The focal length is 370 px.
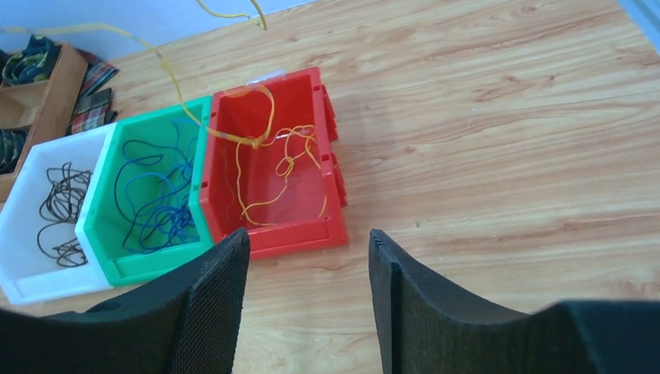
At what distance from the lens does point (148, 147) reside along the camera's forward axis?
44.0cm

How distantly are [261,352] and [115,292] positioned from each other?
0.600 ft

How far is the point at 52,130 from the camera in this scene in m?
0.545

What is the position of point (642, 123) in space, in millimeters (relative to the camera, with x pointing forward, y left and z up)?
(346, -288, 58)

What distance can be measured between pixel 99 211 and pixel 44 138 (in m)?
0.272

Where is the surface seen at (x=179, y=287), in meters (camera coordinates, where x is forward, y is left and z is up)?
(0.086, 0.035, -0.023)

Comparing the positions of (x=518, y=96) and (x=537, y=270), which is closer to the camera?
(x=537, y=270)

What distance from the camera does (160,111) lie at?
413 millimetres

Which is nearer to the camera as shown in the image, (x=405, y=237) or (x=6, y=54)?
(x=405, y=237)

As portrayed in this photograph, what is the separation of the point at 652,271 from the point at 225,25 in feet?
2.109

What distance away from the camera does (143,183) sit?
427 millimetres

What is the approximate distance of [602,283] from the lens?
0.284 metres

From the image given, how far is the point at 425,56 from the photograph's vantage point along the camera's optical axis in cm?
46.6

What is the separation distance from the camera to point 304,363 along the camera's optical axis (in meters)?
0.307

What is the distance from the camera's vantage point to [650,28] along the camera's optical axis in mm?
423

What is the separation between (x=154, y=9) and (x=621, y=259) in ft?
2.276

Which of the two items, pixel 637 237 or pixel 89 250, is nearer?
pixel 637 237

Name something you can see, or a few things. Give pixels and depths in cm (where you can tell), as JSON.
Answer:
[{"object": "red bin", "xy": [281, 237], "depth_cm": 33.3}, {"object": "yellow cable", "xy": [256, 143]}]
